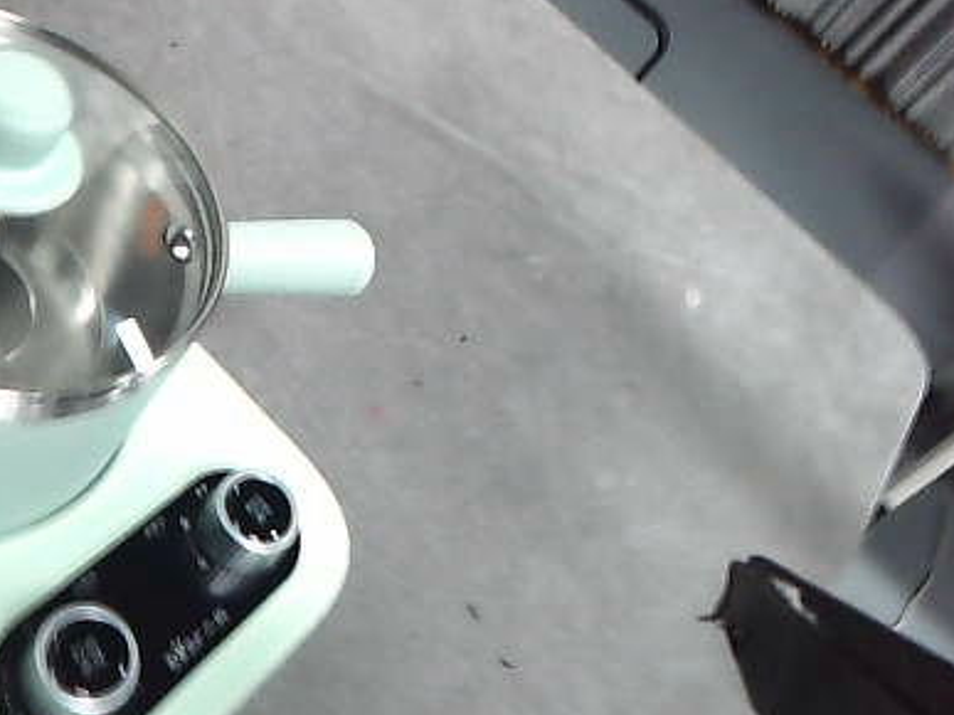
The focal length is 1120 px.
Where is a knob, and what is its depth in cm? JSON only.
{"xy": [247, 531], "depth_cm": 40.5}
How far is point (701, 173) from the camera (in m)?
0.859
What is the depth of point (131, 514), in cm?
40.5
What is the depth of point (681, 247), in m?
0.787
